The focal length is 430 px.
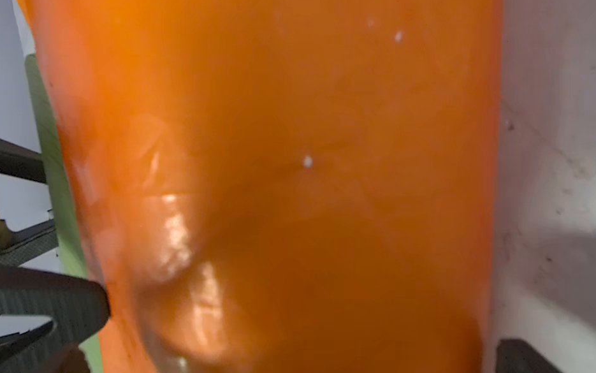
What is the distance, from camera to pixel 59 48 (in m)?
0.093

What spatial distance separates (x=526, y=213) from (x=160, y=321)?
0.305ft

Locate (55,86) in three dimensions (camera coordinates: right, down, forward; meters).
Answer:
(-0.062, -0.024, 0.106)

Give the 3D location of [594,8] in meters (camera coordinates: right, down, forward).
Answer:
(0.061, -0.034, 0.086)

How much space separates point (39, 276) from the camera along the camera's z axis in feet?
0.442

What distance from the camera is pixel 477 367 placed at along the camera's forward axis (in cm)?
11.4

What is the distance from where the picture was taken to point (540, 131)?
10.2 centimetres

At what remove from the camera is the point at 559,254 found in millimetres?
109

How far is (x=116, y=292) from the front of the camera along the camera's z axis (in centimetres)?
12.5

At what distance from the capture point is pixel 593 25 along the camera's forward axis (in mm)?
87

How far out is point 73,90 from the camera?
0.312 ft

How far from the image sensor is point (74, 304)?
0.450ft

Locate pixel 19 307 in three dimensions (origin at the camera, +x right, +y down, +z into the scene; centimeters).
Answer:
(-8.2, 3.2, 13.0)
